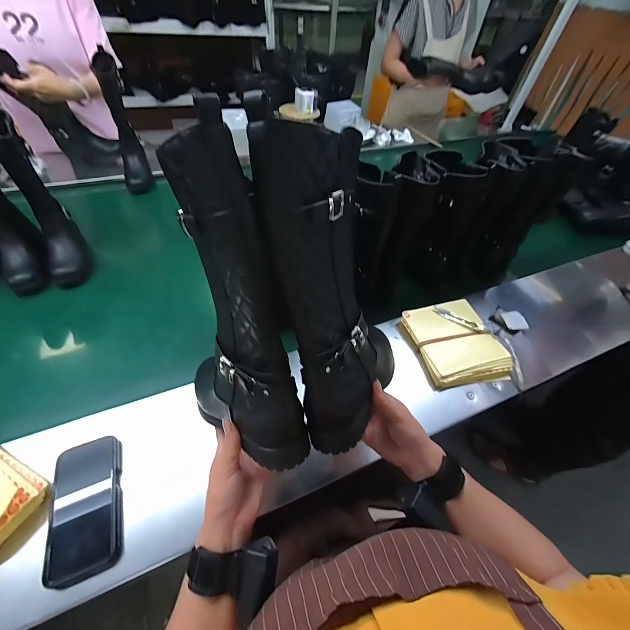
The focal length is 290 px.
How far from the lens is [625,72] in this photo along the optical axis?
3.709 feet

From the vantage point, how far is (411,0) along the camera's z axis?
4.087 feet

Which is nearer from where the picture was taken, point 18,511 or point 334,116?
point 18,511

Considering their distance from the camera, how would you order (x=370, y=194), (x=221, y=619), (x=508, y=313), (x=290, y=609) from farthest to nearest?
(x=508, y=313) → (x=370, y=194) → (x=221, y=619) → (x=290, y=609)

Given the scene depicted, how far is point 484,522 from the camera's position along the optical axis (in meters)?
0.354

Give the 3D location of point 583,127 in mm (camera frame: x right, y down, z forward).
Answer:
(762, -532, 833)

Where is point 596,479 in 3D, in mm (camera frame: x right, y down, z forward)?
(1058, 617, 1102)

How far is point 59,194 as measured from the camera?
3.696 ft

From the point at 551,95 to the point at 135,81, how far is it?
2.346 meters

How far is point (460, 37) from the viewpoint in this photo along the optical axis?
1.324 m

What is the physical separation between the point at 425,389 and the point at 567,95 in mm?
1675

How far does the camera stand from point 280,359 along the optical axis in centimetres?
29.4

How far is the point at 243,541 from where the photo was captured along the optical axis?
12.91 inches

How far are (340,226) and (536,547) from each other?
0.439 meters

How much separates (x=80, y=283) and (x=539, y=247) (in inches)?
61.54

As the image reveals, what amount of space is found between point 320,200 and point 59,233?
0.753 m

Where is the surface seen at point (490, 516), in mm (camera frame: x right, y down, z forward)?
(216, 247, 360)

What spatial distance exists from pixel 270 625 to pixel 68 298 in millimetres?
760

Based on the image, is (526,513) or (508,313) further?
(526,513)

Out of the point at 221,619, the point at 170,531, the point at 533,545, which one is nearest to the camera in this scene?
the point at 221,619

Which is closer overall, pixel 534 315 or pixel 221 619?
pixel 221 619

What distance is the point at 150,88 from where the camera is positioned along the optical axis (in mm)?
1881

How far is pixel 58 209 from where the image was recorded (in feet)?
2.267
